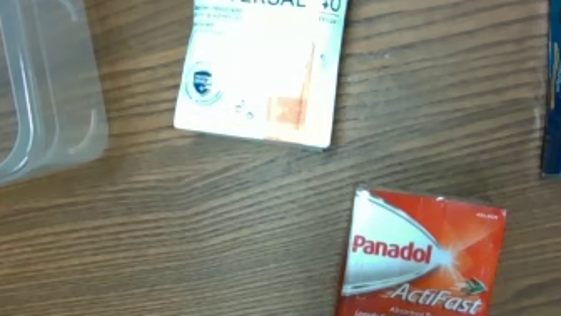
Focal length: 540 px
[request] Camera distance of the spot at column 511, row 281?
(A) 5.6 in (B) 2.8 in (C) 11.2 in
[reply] C
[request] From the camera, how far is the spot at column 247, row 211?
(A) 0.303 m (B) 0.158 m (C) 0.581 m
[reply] A
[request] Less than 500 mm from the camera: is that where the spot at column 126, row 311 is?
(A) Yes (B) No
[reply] A
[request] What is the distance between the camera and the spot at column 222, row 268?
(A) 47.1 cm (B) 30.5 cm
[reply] B
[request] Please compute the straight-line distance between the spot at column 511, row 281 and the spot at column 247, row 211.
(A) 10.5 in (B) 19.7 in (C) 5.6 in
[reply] C
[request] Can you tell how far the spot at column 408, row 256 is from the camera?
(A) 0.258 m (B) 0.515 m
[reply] A
